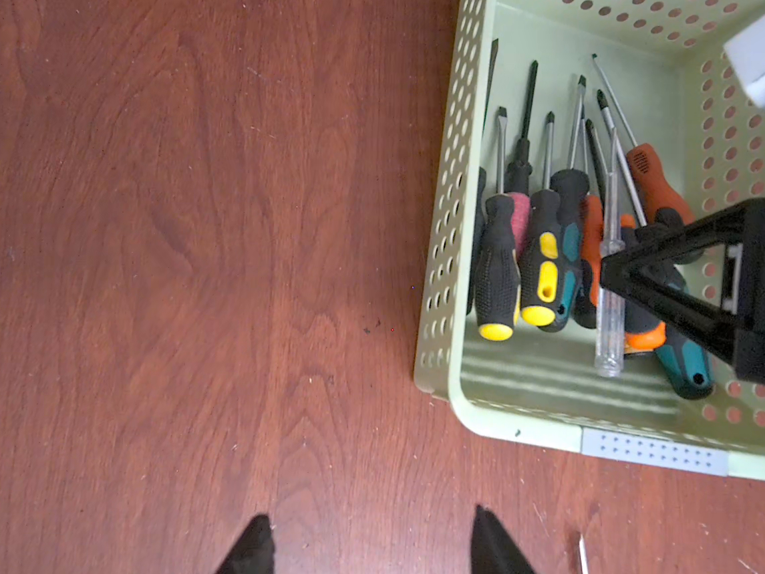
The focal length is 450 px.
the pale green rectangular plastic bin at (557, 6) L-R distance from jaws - Right: 133 mm
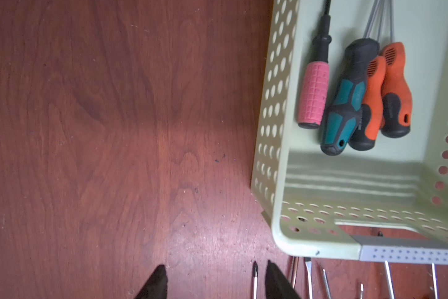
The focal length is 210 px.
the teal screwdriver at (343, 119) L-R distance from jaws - Right: 111 mm
